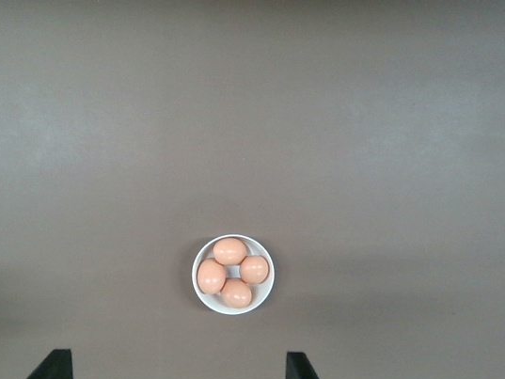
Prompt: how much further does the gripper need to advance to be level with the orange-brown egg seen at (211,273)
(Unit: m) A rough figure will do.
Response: approximately 0.37 metres

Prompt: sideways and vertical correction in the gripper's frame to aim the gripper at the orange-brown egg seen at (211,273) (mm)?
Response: right by 21 millimetres, then down by 51 millimetres

